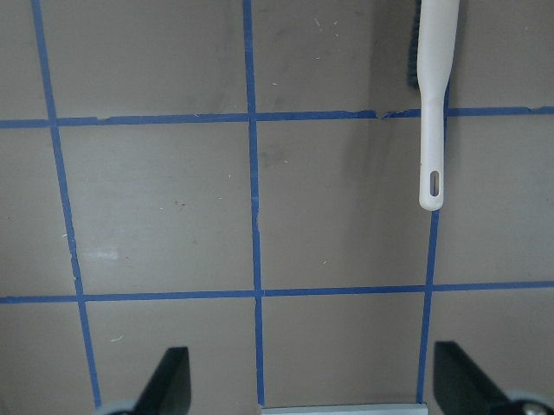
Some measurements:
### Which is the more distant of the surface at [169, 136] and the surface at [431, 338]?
The surface at [431, 338].

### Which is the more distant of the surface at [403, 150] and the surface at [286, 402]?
The surface at [286, 402].

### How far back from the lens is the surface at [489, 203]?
0.530 m.

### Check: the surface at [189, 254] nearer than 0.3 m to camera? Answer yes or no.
No.

